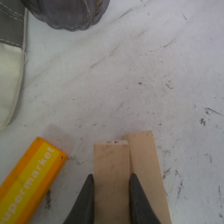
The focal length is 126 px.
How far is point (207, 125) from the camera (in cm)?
14.8
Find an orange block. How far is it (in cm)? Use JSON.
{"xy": [24, 182], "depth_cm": 9.0}
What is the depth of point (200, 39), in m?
0.187
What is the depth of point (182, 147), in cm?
13.4
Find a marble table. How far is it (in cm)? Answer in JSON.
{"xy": [189, 97], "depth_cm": 15.5}
